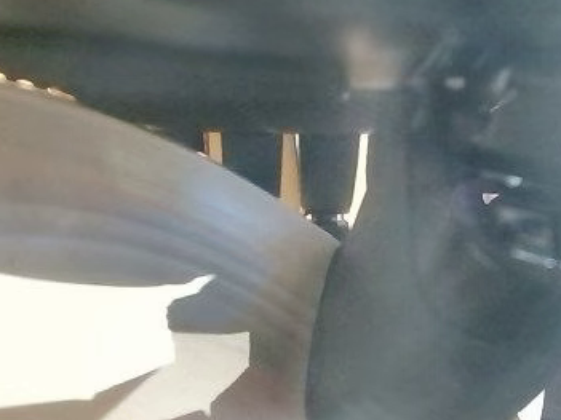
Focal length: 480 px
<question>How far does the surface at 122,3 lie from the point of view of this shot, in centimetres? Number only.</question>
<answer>5.2</answer>
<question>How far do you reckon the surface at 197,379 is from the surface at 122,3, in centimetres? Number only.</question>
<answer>6.5</answer>
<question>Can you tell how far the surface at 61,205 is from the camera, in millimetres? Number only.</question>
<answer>64</answer>
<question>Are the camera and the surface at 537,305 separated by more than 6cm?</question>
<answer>no</answer>
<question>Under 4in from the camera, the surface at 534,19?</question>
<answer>yes</answer>
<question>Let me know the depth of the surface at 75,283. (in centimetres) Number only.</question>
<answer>10.0</answer>
